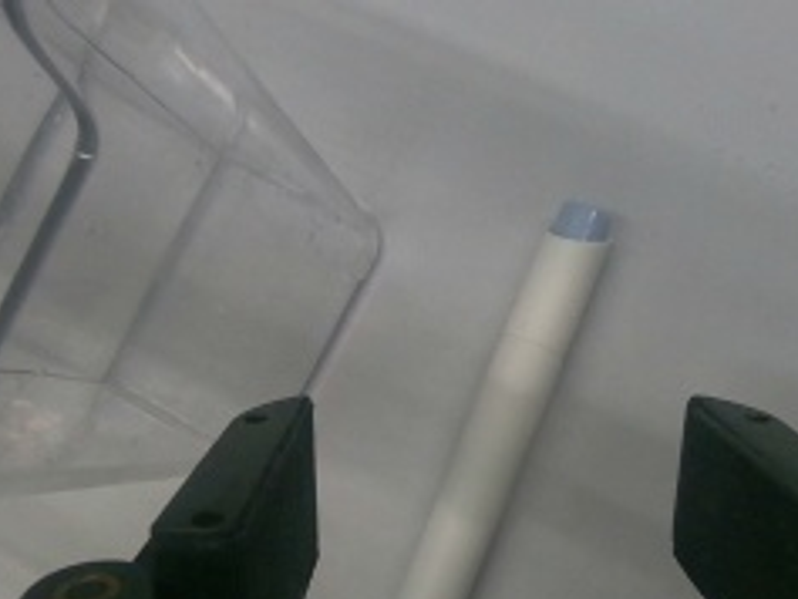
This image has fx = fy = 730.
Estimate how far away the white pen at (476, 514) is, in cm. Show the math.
Actual size ~ 1.3 cm
Edge pixels: (437, 499), (500, 524)
Size in pixels = sqrt((500 - 437)**2 + (524 - 499)**2) = 68 px
Depth = focal length * actual size / size in pixels = 730 * 1.3 / 68 = 14.0 cm
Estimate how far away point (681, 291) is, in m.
0.142
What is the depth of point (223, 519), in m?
0.070
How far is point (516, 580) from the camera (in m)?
0.144
